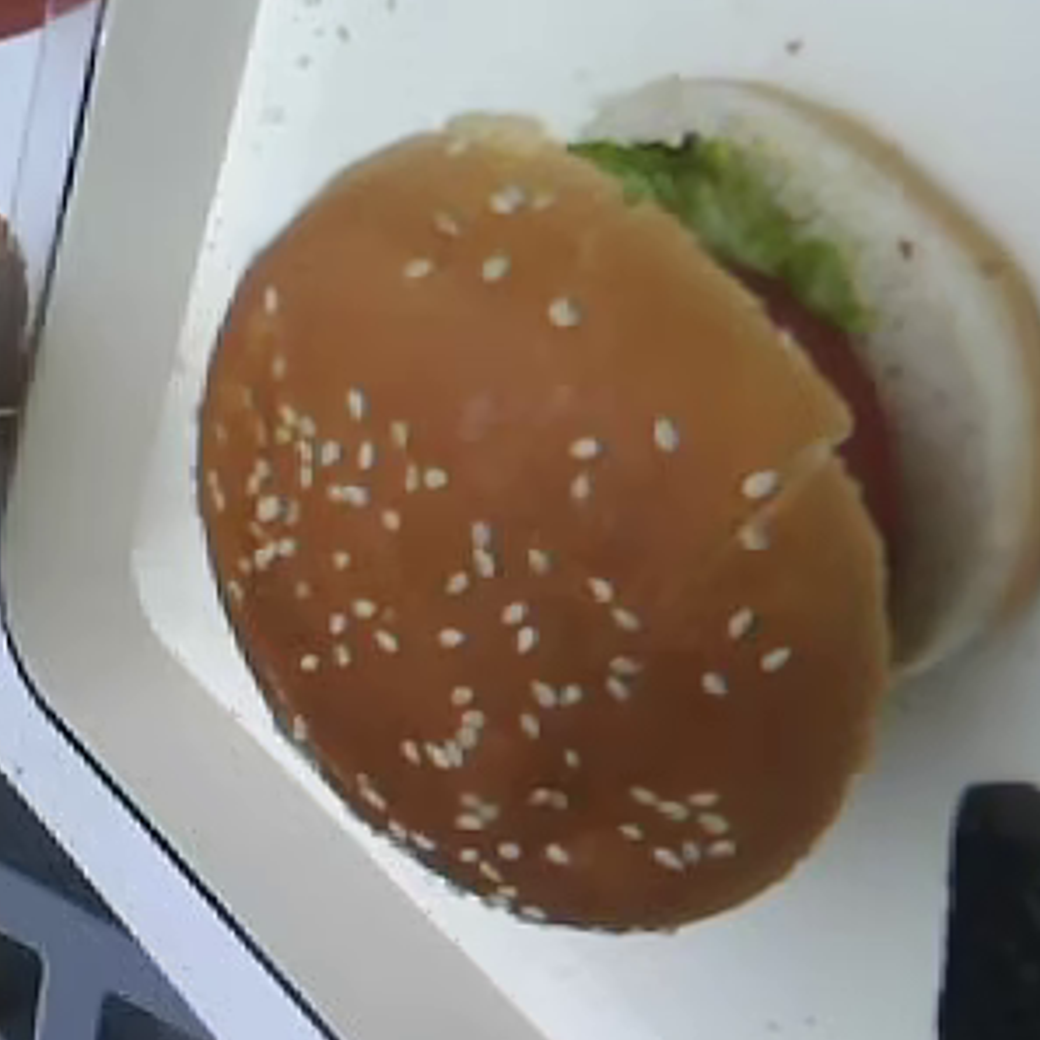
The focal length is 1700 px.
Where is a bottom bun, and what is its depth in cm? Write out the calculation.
Location: (957, 344)
Opposite edges: (731, 80), (1034, 593)
Span in the image = √((1034 − 731)² + (593 − 80)²) = 596 px
Actual span ≈ 7.1 cm
Depth = focal length × actual span / span in the image = 1700 × 7.1 / 596 = 20.3 cm
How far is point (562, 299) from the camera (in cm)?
16.2
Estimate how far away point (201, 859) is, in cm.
29.5
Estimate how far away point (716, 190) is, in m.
0.209
